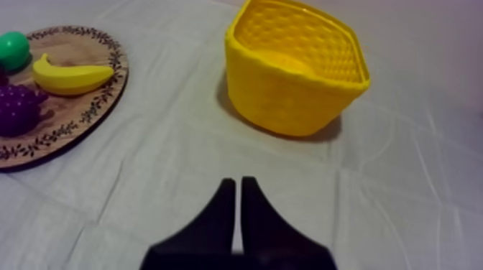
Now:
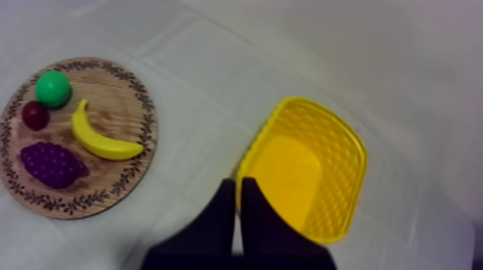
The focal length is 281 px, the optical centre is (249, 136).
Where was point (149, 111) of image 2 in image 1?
[116, 49]
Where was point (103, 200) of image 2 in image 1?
[72, 131]
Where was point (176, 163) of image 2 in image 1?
[153, 85]
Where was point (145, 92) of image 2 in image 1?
[109, 38]
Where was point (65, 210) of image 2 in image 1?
[24, 154]
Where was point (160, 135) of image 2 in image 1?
[131, 68]
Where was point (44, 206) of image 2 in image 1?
[0, 157]
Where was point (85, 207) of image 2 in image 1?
[49, 144]
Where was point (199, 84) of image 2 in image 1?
[163, 27]
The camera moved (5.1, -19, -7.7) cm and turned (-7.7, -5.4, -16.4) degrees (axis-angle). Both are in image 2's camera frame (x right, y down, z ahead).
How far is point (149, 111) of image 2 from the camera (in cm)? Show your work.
Same point in image 1: (116, 49)
Lens distortion: too large to triangulate
Depth: about 44.9 cm
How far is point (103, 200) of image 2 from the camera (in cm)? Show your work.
Same point in image 1: (72, 131)
Lens distortion: too large to triangulate
Depth: about 36.1 cm
